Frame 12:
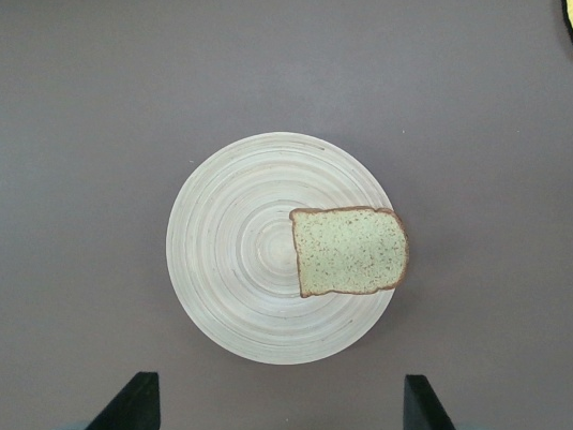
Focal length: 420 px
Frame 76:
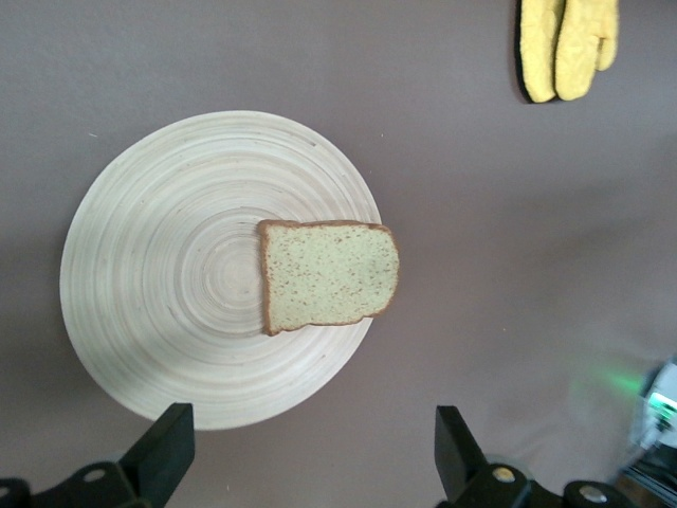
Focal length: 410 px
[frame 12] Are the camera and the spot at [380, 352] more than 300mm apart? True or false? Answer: true
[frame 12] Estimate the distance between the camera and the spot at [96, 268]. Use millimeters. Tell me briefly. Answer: It's roughly 588mm from the lens.
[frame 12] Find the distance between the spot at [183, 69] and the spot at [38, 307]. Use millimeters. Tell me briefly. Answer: That's roughly 391mm.
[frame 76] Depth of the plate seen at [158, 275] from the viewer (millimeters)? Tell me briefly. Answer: Looks like 363mm.
